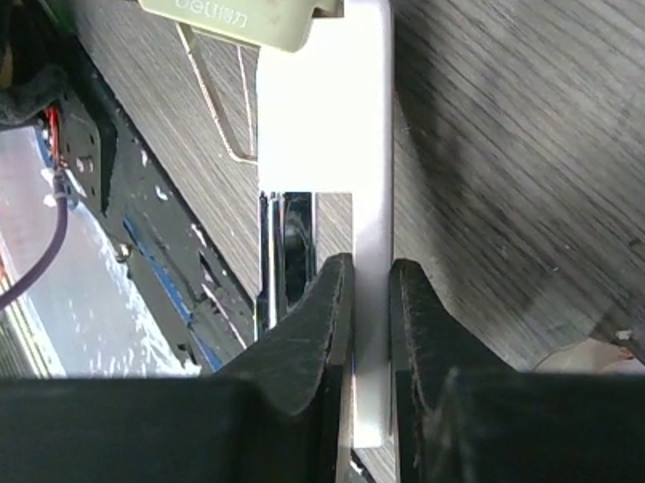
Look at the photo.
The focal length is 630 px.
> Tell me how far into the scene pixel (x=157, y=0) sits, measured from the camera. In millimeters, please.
125
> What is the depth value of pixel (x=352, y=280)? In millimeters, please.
129
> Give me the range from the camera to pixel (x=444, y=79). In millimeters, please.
140
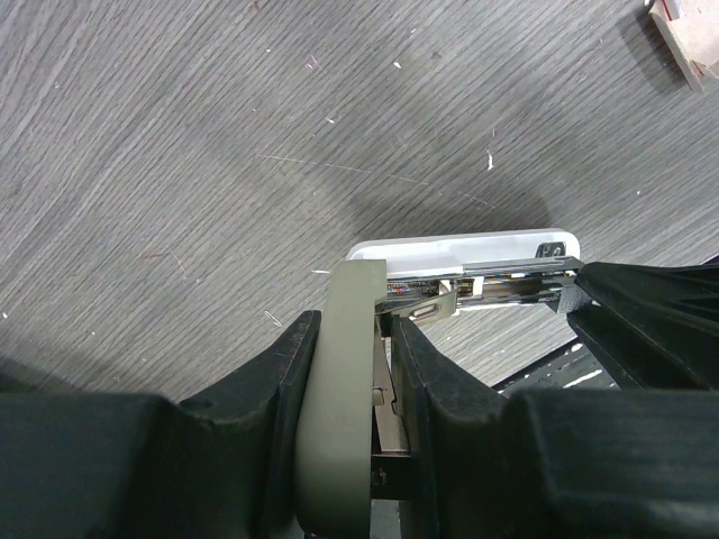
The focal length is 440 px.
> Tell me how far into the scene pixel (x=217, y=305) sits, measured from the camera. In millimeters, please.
231
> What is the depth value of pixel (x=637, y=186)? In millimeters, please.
199
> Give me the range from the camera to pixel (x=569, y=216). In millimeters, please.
206
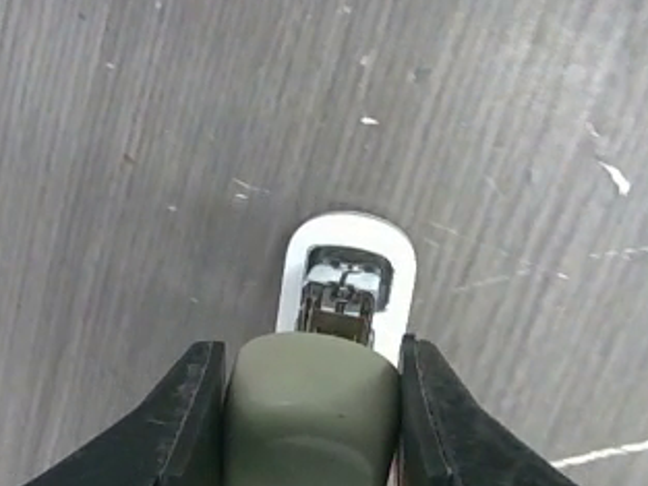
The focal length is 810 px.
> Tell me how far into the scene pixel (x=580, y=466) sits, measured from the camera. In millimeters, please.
203
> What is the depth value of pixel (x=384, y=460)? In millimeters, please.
89
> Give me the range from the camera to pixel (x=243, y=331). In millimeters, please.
202
